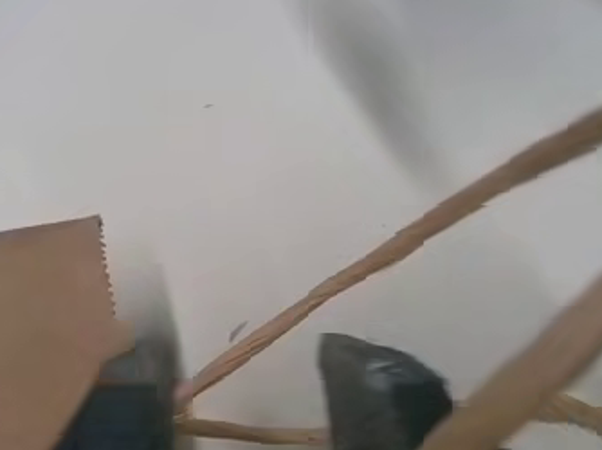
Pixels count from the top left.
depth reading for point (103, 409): 72 mm.
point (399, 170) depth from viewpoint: 177 mm.
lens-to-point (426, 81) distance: 192 mm.
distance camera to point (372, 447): 78 mm.
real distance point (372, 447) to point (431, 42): 145 mm.
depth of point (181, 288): 192 mm.
